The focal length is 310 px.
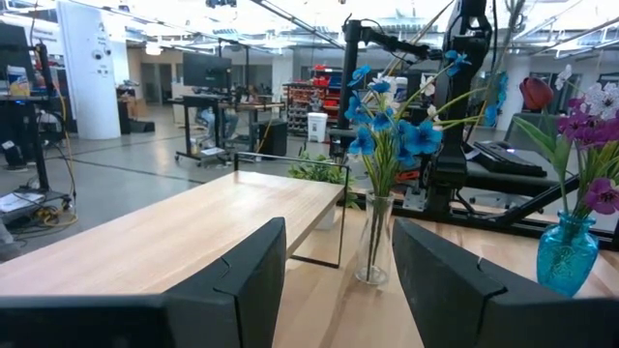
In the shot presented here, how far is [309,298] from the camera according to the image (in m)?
0.446

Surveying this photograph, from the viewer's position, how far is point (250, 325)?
6.6cm

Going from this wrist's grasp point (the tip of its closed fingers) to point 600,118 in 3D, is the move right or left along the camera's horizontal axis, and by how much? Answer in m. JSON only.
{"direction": "right", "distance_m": 0.357}

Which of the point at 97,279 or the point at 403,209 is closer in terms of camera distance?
the point at 97,279

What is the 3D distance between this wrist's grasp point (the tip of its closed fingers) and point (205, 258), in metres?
0.197

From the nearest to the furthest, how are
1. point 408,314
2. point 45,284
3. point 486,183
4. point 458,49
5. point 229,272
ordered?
point 229,272
point 45,284
point 408,314
point 458,49
point 486,183

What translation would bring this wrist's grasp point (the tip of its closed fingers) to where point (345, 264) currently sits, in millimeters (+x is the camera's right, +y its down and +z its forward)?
(47, 130, 424)

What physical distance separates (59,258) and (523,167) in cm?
130.8

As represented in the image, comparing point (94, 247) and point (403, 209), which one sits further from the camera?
point (403, 209)

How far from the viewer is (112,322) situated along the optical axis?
0.035 metres

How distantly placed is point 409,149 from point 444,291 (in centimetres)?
35.7

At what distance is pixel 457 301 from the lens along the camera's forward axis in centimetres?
6.7

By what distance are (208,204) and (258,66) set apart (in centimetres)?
440.3

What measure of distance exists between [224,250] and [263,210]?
0.098 meters

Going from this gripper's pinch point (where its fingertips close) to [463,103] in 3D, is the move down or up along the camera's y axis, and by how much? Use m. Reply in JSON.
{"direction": "up", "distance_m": 0.174}

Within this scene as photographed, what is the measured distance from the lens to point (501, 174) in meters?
1.155

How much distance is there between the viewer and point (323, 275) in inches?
19.61

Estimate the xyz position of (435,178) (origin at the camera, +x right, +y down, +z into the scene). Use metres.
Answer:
(0.288, 0.004, 0.731)

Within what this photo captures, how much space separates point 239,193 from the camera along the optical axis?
16.69 inches

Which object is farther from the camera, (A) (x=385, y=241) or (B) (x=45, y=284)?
(A) (x=385, y=241)

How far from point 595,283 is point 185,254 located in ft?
2.188

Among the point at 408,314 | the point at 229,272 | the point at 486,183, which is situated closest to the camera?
the point at 229,272

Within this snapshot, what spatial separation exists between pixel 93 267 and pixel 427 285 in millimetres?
273

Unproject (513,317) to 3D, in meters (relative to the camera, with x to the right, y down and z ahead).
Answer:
(0.033, 0.023, 0.052)

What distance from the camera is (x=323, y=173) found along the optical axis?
62.4cm

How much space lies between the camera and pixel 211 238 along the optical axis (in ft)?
0.999

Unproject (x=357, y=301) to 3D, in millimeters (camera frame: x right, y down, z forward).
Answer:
(64, 177, 445)
